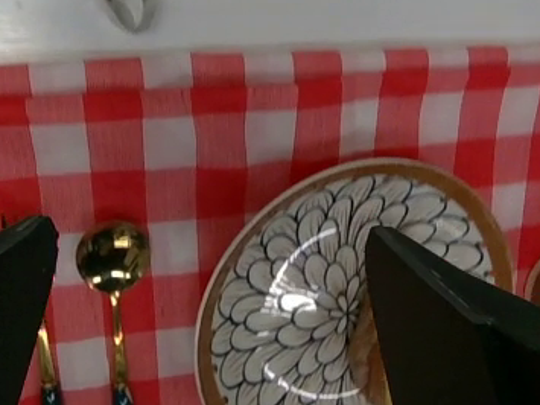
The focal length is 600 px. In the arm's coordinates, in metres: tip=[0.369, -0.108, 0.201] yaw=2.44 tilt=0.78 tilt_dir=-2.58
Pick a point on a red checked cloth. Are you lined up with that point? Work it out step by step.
Red checked cloth: at (175, 145)
Where the gripper would land if it went straight down: (126, 152)
Gap right in the image ≈ 0.025 m
Gap up in the image ≈ 0.003 m
Image right, in the arm's axes = (cos(yaw), sin(yaw)) = (cos(2.44), sin(2.44)) = (-0.764, 0.645)
Image up, in the arm's axes = (-sin(yaw), cos(yaw)) = (-0.645, -0.764)
Move = gap right × image right + gap up × image up = 0.025 × (-0.764, 0.645) + 0.003 × (-0.645, -0.764) = (-0.021, 0.014) m
New position = tip + move = (0.369, -0.108) + (-0.021, 0.014) = (0.348, -0.094) m
Length of the move = √((-0.021)² + 0.014²) = 0.025 m
Lined up (within 0.02 m)? 0.025 ≥ 0.02, so no
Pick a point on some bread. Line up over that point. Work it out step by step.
Bread: at (368, 370)
Where the gripper would land if it went straight down: (126, 152)
Gap right in the image ≈ 0.145 m
Gap up in the image ≈ -0.141 m
Image right, in the arm's axes = (cos(yaw), sin(yaw)) = (cos(2.44), sin(2.44)) = (-0.764, 0.645)
Image up, in the arm's axes = (-sin(yaw), cos(yaw)) = (-0.645, -0.764)
Move = gap right × image right + gap up × image up = 0.145 × (-0.764, 0.645) + (-0.141) × (-0.645, -0.764) = (-0.020, 0.201) m
New position = tip + move = (0.369, -0.108) + (-0.020, 0.201) = (0.349, 0.093) m
Length of the move = √((-0.020)² + 0.201²) = 0.202 m
Already lined up (within 0.02 m)? 0.202 ≥ 0.02, so no
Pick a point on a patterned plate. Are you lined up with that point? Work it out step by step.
Patterned plate: at (283, 297)
Where the gripper would land if it went straight down: (126, 152)
Gap right in the image ≈ 0.092 m
Gap up in the image ≈ -0.091 m
Image right, in the arm's axes = (cos(yaw), sin(yaw)) = (cos(2.44), sin(2.44)) = (-0.764, 0.645)
Image up, in the arm's axes = (-sin(yaw), cos(yaw)) = (-0.645, -0.764)
Move = gap right × image right + gap up × image up = 0.092 × (-0.764, 0.645) + (-0.091) × (-0.645, -0.764) = (-0.012, 0.129) m
New position = tip + move = (0.369, -0.108) + (-0.012, 0.129) = (0.357, 0.021) m
Length of the move = √((-0.012)² + 0.129²) = 0.130 m
Lined up (within 0.02 m)? 0.130 ≥ 0.02, so no
